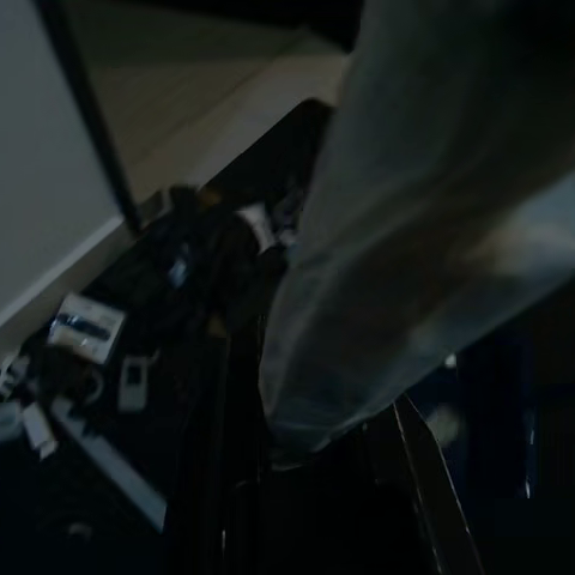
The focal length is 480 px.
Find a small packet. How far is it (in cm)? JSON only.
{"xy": [88, 326], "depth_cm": 72.4}
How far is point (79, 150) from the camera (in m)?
0.620
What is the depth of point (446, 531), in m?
0.062
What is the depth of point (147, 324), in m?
0.730
